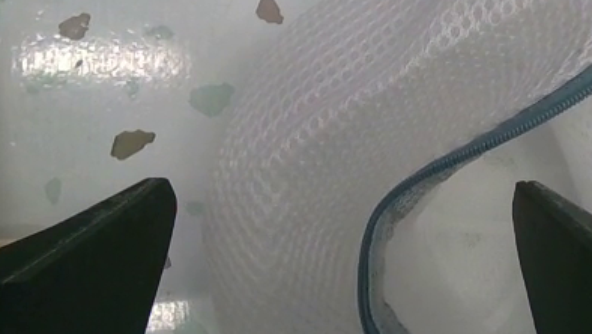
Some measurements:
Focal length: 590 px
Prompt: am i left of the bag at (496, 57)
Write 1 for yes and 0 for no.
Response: 1

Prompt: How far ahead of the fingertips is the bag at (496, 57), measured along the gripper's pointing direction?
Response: approximately 4.6 centimeters

